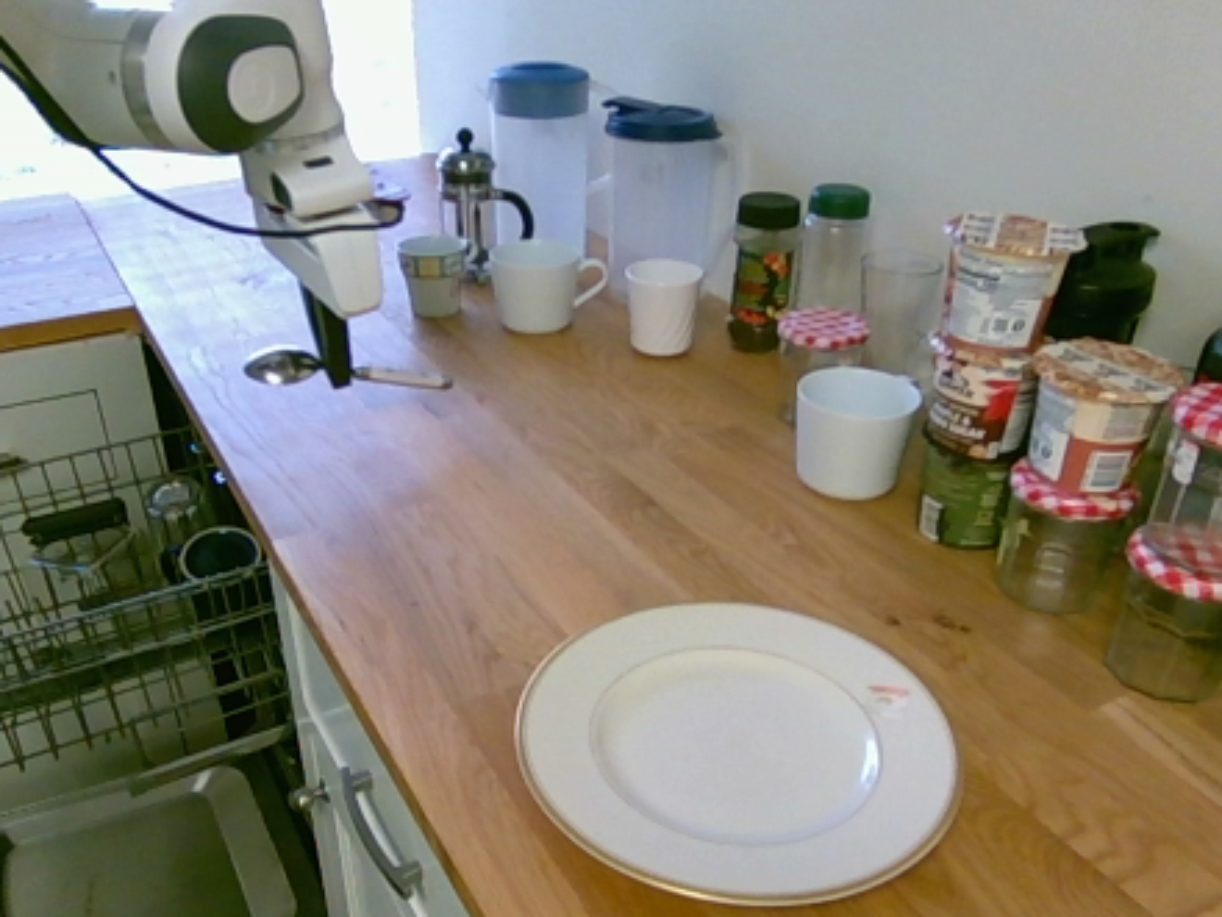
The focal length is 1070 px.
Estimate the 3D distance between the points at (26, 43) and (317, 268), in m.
0.235
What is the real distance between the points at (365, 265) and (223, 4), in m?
0.192
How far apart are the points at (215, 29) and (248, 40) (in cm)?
2.1
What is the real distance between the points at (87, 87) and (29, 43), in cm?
4.1
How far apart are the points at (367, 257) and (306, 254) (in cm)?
7.0
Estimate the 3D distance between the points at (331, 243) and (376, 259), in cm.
3.6
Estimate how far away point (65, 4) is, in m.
0.715
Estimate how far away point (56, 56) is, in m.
0.712
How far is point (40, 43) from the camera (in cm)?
70.2
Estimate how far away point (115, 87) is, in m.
0.703
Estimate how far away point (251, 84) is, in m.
0.706
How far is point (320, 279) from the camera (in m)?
0.832
